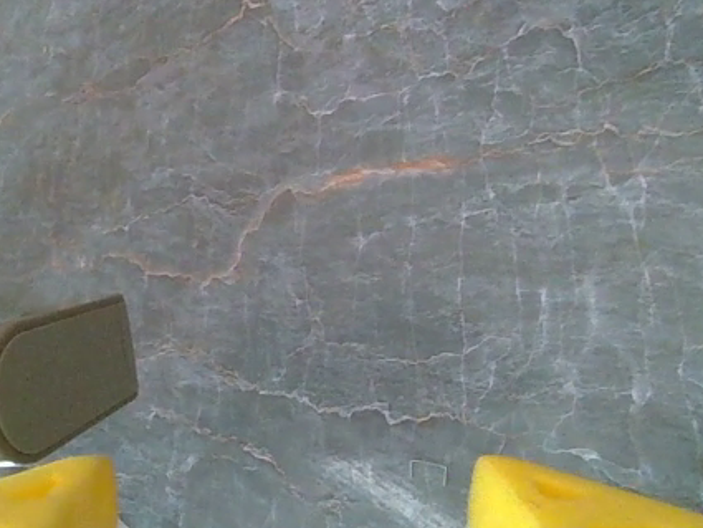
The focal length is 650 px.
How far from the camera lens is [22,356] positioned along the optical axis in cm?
11.7

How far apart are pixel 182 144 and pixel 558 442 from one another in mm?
207

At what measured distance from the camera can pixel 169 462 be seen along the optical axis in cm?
27.7

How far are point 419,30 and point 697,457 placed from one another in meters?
0.158

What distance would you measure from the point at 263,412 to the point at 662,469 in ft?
0.449

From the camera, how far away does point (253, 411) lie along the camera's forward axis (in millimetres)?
253

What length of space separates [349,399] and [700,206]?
4.84 inches

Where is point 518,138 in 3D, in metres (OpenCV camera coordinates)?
(0.052, -0.039, 0.206)

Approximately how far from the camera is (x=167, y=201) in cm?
30.0

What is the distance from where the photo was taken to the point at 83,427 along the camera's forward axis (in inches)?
5.33

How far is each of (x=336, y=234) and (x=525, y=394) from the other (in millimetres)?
88

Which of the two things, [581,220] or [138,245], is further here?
[138,245]

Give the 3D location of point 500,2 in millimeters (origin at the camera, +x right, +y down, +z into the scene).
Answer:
(49, -87, 216)

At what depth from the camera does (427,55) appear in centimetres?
22.9

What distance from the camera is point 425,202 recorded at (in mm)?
222

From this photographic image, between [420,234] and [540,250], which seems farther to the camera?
[420,234]

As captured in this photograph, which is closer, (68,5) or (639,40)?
(639,40)

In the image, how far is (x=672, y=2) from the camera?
0.186 meters

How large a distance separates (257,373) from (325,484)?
5.1cm

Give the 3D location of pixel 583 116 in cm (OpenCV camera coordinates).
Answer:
(6.8, -4.4, 19.6)

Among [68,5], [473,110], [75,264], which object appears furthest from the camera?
[68,5]

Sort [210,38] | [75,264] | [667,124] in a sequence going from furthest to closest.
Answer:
[75,264]
[210,38]
[667,124]

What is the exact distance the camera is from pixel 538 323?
196 millimetres
